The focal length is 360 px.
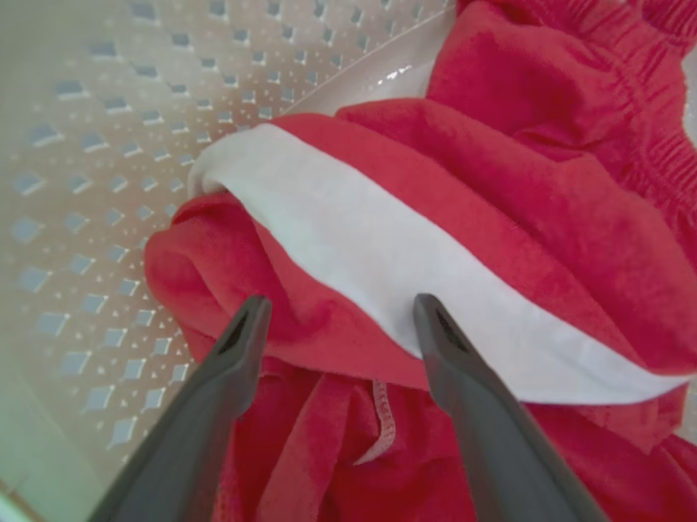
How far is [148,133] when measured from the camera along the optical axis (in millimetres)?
122

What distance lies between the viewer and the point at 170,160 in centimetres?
13.8

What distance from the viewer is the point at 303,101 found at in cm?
17.1

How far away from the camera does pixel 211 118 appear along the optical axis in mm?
140

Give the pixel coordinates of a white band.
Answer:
(378, 254)

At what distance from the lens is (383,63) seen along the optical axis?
177 mm
